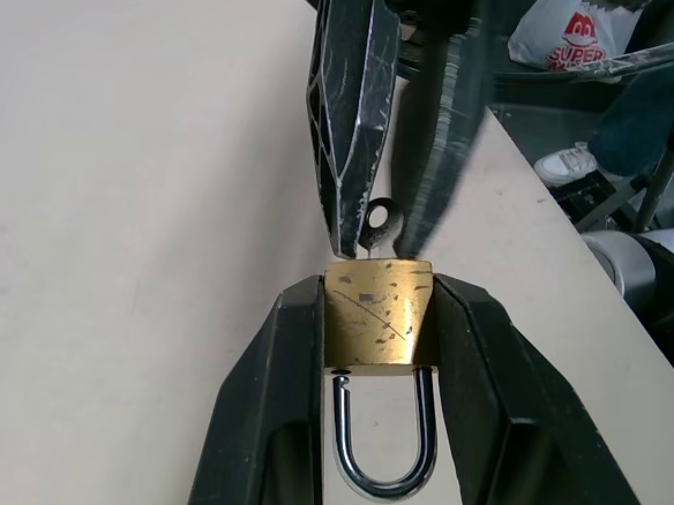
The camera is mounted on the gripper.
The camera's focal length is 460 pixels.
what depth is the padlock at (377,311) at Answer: About 93 millimeters.
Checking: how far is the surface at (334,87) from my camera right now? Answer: About 92 millimeters.
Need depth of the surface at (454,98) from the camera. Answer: About 93 millimeters.
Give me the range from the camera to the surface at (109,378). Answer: About 194 millimeters.
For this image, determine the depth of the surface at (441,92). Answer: About 93 millimeters.
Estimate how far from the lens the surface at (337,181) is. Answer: About 94 millimeters.
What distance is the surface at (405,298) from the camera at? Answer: About 94 millimeters.
